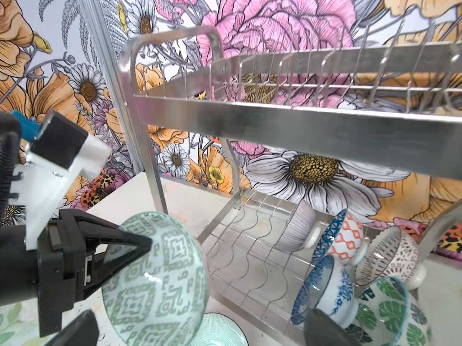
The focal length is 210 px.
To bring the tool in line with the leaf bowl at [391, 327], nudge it right.
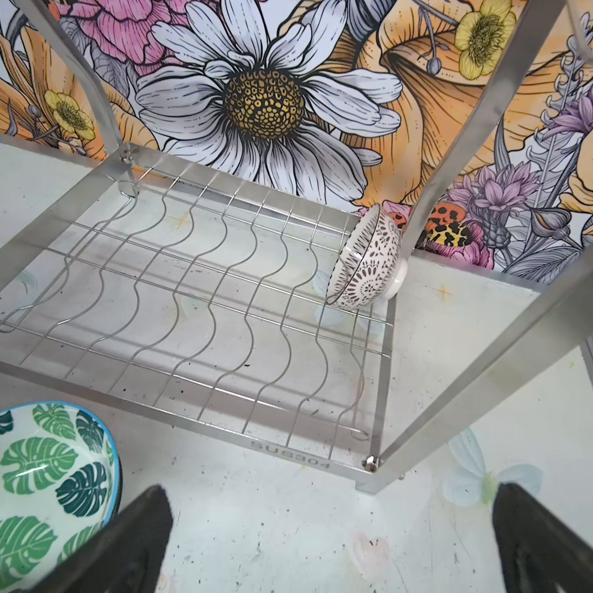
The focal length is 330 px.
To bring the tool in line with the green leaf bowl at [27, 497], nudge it left.
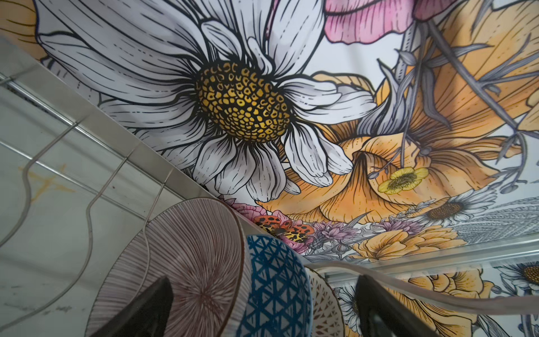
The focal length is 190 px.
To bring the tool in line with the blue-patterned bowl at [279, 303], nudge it right.
